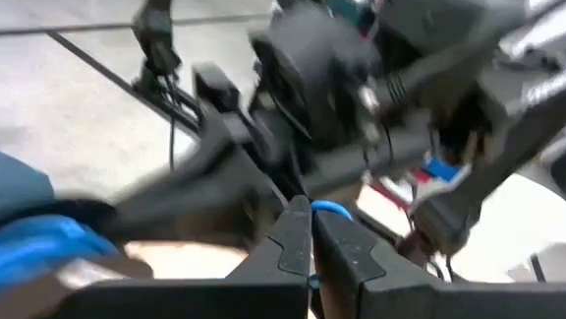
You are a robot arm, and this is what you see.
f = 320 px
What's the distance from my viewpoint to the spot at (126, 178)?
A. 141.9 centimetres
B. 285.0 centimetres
A
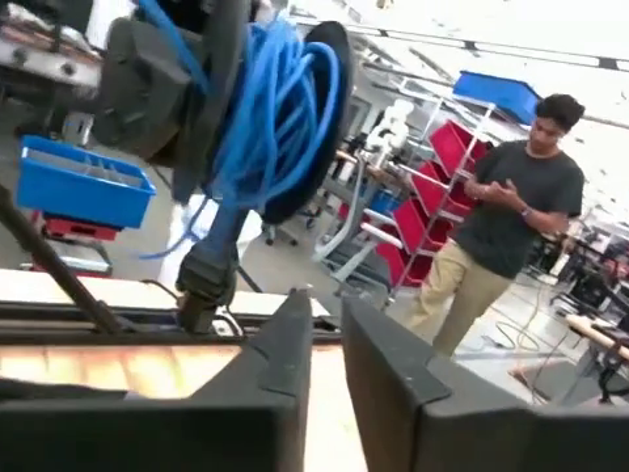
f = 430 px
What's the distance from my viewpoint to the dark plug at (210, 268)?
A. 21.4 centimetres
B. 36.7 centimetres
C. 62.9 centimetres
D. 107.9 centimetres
C
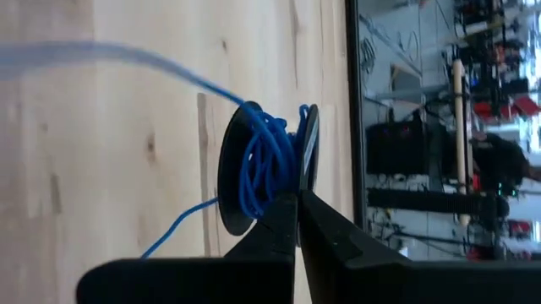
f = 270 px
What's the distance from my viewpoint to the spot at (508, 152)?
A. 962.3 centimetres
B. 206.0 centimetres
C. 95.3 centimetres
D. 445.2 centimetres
B
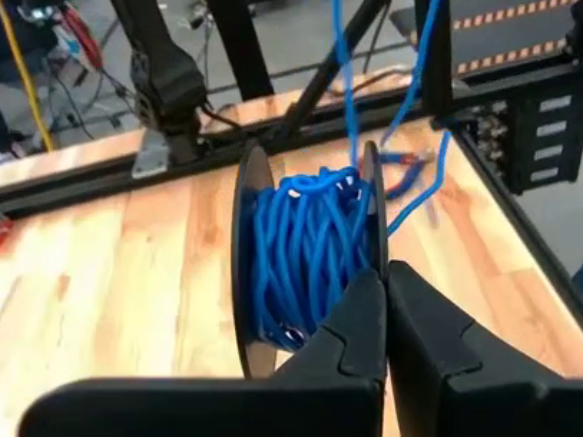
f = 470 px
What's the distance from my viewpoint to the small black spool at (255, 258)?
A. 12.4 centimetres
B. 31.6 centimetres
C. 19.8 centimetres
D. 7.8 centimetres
A
